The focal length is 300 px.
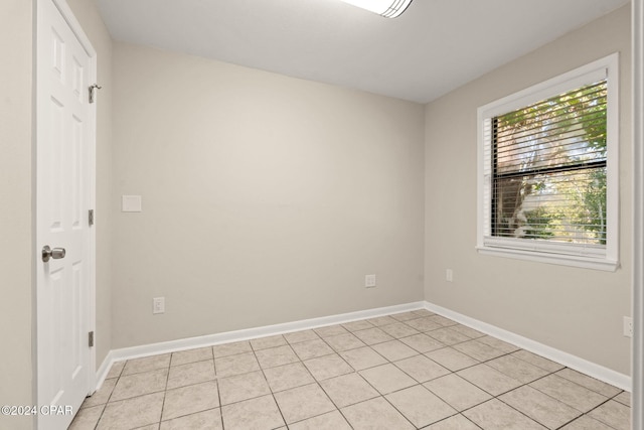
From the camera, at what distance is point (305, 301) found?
2.97 m

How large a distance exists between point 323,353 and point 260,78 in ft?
8.08

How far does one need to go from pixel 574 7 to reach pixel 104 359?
12.9 feet

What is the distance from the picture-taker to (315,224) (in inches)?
119

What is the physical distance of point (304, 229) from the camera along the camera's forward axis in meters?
2.97

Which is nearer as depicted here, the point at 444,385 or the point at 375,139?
the point at 444,385

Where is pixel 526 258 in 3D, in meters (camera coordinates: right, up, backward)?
(1.70, -0.36, -2.51)

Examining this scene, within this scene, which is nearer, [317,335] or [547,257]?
[547,257]

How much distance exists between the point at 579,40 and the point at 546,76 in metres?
0.27

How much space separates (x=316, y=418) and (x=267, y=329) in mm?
1235

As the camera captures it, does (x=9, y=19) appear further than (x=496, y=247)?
No

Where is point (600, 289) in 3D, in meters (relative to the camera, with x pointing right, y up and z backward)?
(1.89, -0.51, -2.05)

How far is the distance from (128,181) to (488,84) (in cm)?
326

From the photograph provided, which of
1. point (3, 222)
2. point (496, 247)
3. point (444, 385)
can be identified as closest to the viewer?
point (3, 222)

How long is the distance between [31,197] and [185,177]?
1347 mm

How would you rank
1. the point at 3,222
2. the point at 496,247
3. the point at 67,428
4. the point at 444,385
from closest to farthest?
the point at 3,222, the point at 67,428, the point at 444,385, the point at 496,247

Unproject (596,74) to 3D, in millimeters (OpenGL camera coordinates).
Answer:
(1878, 965, -2068)

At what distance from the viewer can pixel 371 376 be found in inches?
82.1

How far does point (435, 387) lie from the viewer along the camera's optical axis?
1947mm

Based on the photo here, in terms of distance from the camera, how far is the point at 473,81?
300 cm

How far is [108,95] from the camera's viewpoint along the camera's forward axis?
2.17 m

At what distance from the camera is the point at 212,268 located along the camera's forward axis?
259 centimetres

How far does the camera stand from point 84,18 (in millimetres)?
1732
